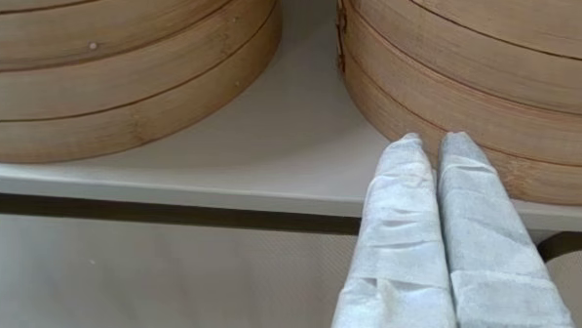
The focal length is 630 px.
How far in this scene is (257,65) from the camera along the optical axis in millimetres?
368

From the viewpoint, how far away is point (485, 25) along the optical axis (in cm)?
22.6

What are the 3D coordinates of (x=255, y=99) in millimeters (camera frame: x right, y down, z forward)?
(-18, -36, 355)

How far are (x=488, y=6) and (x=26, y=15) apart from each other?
0.637 ft

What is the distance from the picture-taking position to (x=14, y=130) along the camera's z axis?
0.326 metres

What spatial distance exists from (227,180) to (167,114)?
5.4 centimetres

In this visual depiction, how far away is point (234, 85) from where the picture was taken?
1.167 feet

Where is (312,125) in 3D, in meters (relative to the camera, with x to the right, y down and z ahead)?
(0.012, -0.020, 0.334)

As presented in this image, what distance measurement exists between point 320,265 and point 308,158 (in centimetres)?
5.3

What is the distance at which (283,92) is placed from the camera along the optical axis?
356mm

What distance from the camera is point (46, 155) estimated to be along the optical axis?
334 millimetres

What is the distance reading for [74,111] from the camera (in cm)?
32.4

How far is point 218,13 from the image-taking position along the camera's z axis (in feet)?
1.081

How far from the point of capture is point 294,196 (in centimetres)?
29.2

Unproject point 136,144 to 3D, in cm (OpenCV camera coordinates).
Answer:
(-7.6, -0.9, 33.4)

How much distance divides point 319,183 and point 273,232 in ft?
0.105
